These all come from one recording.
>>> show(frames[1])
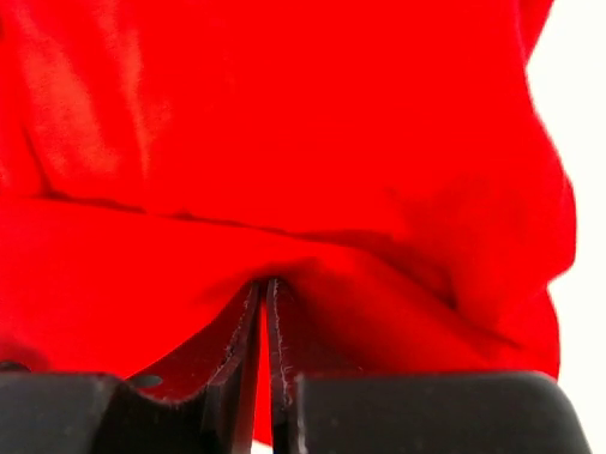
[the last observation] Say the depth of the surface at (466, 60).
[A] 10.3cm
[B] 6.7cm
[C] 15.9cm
[A] 10.3cm
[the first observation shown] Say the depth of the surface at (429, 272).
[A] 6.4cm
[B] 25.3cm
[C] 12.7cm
[C] 12.7cm
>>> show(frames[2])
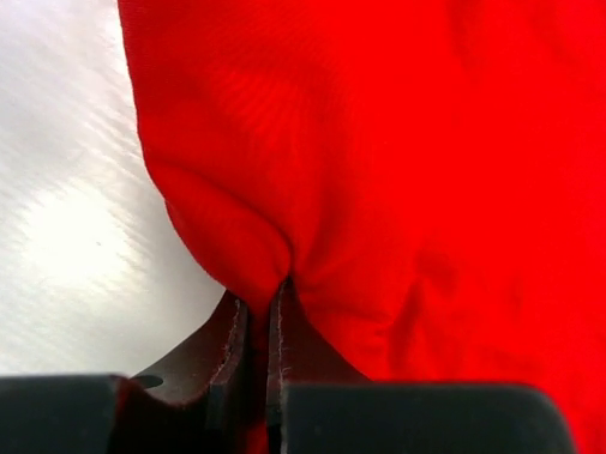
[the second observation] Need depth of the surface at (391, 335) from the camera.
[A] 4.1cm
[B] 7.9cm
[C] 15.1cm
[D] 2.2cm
[C] 15.1cm
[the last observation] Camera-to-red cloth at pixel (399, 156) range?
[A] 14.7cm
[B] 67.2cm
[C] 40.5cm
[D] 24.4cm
[A] 14.7cm
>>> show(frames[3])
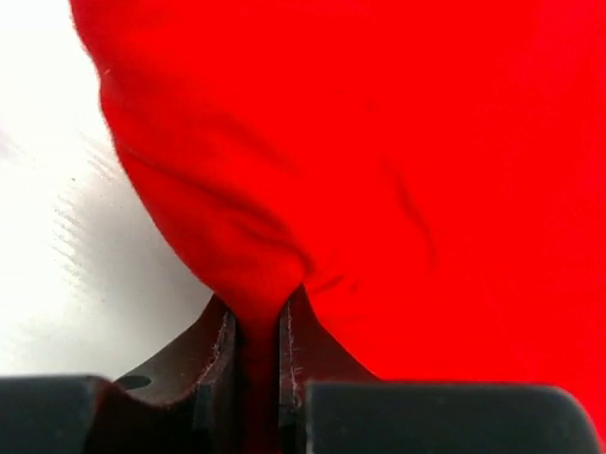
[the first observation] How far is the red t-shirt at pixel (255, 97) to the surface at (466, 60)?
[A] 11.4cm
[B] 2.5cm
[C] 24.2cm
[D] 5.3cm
[D] 5.3cm
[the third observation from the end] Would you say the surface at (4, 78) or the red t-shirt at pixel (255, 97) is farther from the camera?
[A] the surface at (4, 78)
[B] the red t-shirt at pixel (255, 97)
[A] the surface at (4, 78)
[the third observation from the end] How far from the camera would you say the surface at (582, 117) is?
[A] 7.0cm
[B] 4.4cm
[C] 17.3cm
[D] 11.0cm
[D] 11.0cm
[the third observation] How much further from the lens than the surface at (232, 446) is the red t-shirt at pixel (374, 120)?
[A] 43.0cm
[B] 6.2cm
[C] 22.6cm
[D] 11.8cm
[B] 6.2cm
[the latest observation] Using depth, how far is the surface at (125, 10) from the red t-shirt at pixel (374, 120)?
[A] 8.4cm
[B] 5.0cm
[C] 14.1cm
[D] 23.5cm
[A] 8.4cm
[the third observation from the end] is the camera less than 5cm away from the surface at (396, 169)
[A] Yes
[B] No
[B] No
